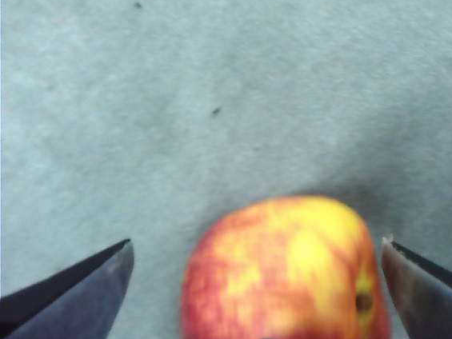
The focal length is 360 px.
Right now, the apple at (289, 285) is 3.8 cm from the gripper tips.
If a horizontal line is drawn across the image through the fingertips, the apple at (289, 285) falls below it.
